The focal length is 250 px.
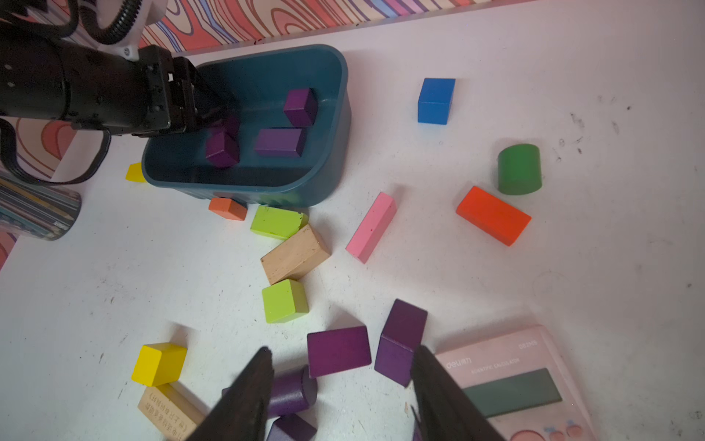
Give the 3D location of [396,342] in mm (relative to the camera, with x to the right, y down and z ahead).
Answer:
(43, 87, 188)

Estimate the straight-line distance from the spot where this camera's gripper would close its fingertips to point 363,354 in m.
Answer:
0.132

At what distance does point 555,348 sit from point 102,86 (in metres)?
0.391

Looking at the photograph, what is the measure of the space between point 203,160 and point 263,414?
356 millimetres

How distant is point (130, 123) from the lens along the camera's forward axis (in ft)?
0.759

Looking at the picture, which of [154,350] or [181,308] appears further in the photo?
[181,308]

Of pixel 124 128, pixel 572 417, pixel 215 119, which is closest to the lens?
pixel 572 417

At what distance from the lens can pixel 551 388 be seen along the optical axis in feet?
0.539

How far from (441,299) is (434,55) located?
10.52 inches

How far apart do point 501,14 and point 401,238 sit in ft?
0.918

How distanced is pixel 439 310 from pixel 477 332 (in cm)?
3.2

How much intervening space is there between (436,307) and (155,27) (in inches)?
26.32

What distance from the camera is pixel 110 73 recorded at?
207mm

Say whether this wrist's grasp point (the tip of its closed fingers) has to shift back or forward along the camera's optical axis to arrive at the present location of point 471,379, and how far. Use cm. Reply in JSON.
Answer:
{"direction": "forward", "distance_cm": 8.2}

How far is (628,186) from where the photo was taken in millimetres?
201

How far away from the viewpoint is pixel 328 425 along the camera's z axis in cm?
21.0

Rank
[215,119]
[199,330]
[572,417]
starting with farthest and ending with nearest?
[215,119]
[199,330]
[572,417]

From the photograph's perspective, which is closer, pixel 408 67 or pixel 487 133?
pixel 487 133

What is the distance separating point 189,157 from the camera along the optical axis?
1.152ft

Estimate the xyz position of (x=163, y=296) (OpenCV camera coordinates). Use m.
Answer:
(-0.219, 0.088, 0.307)

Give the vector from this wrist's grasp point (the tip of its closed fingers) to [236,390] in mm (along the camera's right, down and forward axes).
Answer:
(-31, -4, -23)

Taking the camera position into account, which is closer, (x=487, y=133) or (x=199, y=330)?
(x=487, y=133)

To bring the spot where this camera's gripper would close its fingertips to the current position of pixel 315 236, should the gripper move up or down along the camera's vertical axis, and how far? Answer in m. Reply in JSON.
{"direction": "up", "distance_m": 0.036}

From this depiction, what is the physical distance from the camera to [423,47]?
310 millimetres

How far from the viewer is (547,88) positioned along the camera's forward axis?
9.70 inches

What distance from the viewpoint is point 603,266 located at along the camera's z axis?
18.9 cm

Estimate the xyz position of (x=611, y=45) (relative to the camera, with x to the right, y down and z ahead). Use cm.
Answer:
(26.6, -16.0, 24.1)
